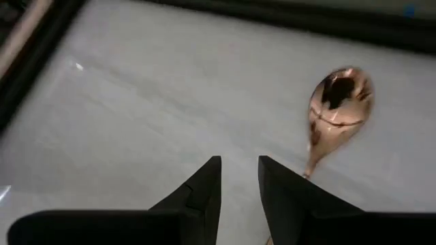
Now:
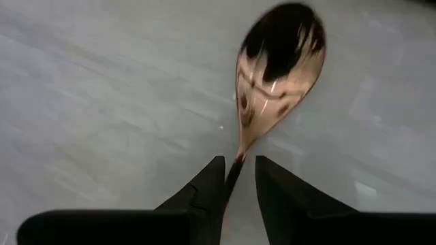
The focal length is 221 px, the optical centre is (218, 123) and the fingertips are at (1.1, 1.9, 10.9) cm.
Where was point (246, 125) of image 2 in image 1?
[315, 144]
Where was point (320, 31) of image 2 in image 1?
[368, 83]
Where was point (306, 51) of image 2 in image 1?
[358, 96]
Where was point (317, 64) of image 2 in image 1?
[367, 105]
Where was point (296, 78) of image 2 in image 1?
[351, 114]
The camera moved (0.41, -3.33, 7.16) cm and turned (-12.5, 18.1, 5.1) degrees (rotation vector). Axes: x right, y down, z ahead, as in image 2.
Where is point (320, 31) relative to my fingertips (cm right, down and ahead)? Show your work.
Same point in image 1: (368, 83)
Lens distortion: small
Without the rotation = (368, 83) rotated by (12.5, -18.1, -5.1) degrees = (282, 30)
Parallax in x = 282 - 320 = -38 px
Pixels from centre = 282 - 218 = 64 px
Depth = (focal length × move right - pixels from centre × move ahead) / parallax = (221 × 0.41 - 64 × 7.16) / (-38) = (90.61 - 458.24) / (-38) = -367.63 / (-38) = 9.7 cm
Right of the camera = (x - centre x) × depth / focal length = (320 - 218) × 9.7 / 221 = 4.5 cm
Down from the camera = (y - centre y) × depth / focal length = (31 - 123) × 9.7 / 221 = -4.0 cm
Offset = (right, down, depth) - fingertips = (4.5, -4.0, 9.7) - (1.1, 1.9, 10.9) = (3.4, -5.9, -1.2) cm
Between the fingers? no
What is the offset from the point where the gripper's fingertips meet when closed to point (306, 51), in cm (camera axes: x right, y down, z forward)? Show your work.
Same point in image 1: (358, 96)
Lens distortion: small
Without the rotation = (358, 96) rotated by (12.5, -18.1, -5.1) degrees = (274, 43)
Parallax in x = 274 - 306 = -32 px
Pixels from centre = 274 - 218 = 56 px
Depth = (focal length × move right - pixels from centre × move ahead) / parallax = (221 × 0.41 - 56 × 7.16) / (-32) = (90.61 - 400.96) / (-32) = -310.35 / (-32) = 9.7 cm
Right of the camera = (x - centre x) × depth / focal length = (306 - 218) × 9.7 / 221 = 3.9 cm
Down from the camera = (y - centre y) × depth / focal length = (51 - 123) × 9.7 / 221 = -3.2 cm
Offset = (right, down, depth) - fingertips = (3.9, -3.2, 9.7) - (1.1, 1.9, 10.9) = (2.8, -5.1, -1.2) cm
Between the fingers? no
